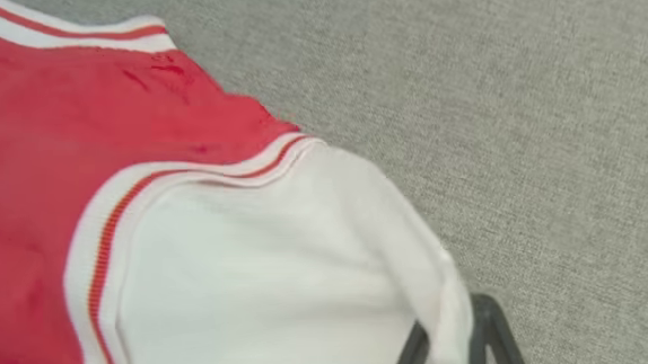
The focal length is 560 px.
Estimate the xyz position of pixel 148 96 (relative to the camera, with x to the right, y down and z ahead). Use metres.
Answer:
(-0.059, -0.029, 0.213)

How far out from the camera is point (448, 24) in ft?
0.745

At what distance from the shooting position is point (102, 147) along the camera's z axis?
0.655 feet

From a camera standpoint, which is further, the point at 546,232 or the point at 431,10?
the point at 431,10

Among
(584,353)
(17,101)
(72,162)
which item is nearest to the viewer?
(584,353)

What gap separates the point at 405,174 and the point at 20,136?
5.02 inches

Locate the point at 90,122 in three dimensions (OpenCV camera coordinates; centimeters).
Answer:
(-7.7, -1.9, 21.0)

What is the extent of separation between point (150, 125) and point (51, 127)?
0.034m

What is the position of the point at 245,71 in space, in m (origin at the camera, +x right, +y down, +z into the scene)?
(-0.028, -0.041, 0.228)

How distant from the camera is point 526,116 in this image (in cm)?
20.3

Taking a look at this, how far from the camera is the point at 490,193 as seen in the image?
0.192 m

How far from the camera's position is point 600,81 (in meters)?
0.206

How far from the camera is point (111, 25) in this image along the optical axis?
0.245 metres

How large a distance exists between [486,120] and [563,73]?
3.9cm

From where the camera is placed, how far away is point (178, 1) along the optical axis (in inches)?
9.71

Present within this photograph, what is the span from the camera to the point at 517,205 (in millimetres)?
189

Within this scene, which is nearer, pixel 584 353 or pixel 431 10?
pixel 584 353

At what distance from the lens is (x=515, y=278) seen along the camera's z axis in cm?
17.8

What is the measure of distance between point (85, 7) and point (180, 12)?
0.038 m

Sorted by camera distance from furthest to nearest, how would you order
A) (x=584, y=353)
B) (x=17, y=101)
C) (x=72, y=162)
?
(x=17, y=101) > (x=72, y=162) > (x=584, y=353)

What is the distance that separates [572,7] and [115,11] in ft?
0.605

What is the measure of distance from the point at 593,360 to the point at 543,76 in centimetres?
11.1

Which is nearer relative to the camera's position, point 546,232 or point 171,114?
point 546,232
